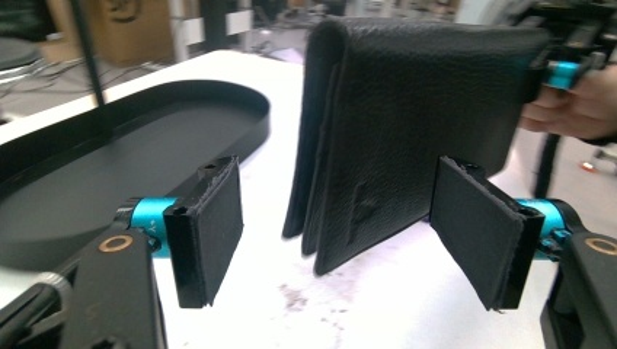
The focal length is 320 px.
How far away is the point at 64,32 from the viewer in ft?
7.187

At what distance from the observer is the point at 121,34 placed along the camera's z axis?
2163 millimetres

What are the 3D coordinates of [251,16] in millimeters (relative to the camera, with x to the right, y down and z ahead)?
(-472, -1291, 2576)

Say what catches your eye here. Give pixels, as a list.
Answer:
- wallet (408, 124)

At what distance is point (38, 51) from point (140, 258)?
3.768 feet

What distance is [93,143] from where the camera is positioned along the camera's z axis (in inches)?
12.43

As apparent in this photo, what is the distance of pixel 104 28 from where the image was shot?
2118 mm

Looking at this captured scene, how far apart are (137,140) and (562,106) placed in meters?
0.399

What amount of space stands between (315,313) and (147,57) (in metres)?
2.662

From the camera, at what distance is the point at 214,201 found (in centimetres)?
8.3

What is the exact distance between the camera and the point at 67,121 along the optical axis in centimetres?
29.3

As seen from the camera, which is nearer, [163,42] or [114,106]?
[114,106]

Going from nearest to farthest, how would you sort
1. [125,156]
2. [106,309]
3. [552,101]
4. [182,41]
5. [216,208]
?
1. [106,309]
2. [216,208]
3. [552,101]
4. [125,156]
5. [182,41]

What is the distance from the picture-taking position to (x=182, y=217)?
72mm

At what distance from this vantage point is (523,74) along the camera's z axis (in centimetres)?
18.2

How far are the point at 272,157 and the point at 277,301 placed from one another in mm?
165

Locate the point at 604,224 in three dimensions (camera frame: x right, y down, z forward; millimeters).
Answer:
(1248, 213, 1323)

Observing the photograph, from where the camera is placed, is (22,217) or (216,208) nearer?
(216,208)
